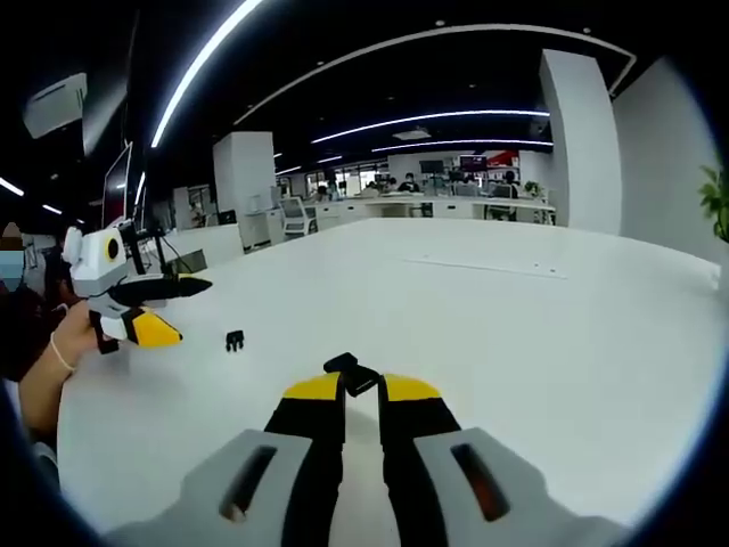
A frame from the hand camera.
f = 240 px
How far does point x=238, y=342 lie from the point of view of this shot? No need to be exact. 0.2 m
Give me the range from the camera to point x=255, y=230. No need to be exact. 4.3 m
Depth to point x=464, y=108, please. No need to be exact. 3.4 m
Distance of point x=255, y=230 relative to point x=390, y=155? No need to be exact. 3.5 m
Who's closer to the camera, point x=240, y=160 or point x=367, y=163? Point x=240, y=160
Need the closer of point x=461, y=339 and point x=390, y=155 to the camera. Point x=461, y=339
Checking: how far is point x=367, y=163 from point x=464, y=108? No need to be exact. 2.6 m
